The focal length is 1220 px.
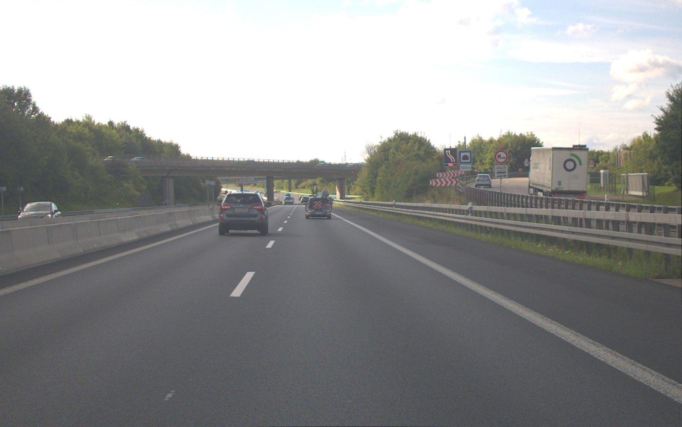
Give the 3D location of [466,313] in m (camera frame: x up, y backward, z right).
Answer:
(-1.35, -15.88, 1.66)

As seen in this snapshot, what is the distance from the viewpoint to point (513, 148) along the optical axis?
2552 inches

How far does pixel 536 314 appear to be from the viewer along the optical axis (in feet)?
51.9

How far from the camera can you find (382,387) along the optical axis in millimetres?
9908

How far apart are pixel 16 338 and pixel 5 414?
442 centimetres

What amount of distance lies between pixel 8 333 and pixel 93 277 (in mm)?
9260

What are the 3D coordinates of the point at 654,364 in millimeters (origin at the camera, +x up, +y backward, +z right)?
(-1428, -11310, 2936)

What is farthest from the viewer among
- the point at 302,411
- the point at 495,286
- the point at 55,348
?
the point at 495,286

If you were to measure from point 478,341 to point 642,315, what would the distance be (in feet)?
12.9

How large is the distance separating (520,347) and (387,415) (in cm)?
406

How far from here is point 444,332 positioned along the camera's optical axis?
44.9ft

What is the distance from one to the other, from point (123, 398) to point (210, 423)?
1.33 metres

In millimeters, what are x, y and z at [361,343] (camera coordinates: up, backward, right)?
(-1381, -12572, 237)

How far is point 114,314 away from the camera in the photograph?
51.4 ft

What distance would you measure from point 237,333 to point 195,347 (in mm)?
1164

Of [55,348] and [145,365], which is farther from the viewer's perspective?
[55,348]

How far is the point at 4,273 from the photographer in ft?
71.6

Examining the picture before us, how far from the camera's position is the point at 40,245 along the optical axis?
2566 cm

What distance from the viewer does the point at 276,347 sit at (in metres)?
12.2

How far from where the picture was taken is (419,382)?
10.0m

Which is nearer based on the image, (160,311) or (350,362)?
(350,362)

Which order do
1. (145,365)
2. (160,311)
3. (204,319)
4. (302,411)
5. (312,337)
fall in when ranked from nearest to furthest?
1. (302,411)
2. (145,365)
3. (312,337)
4. (204,319)
5. (160,311)
